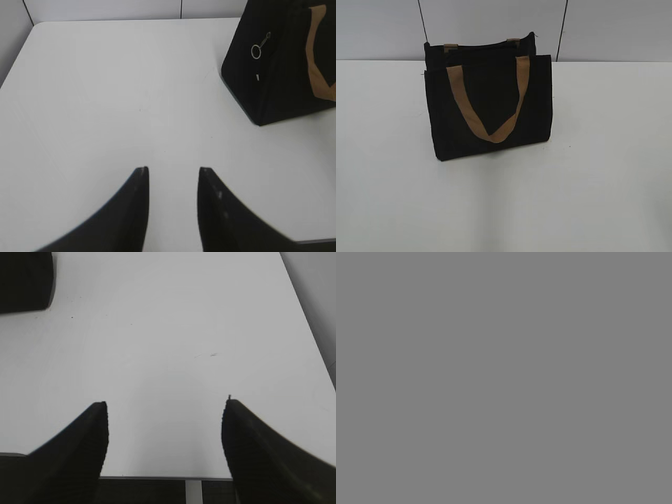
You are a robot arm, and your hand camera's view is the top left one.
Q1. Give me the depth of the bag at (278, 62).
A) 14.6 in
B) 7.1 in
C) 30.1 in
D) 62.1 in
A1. A)

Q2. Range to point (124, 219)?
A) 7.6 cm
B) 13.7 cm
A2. A)

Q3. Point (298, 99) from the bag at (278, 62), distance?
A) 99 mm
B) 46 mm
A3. A)

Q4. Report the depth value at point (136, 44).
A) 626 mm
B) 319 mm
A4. A)

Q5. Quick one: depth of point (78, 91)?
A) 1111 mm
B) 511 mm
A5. B)

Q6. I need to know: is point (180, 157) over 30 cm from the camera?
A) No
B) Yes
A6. B)

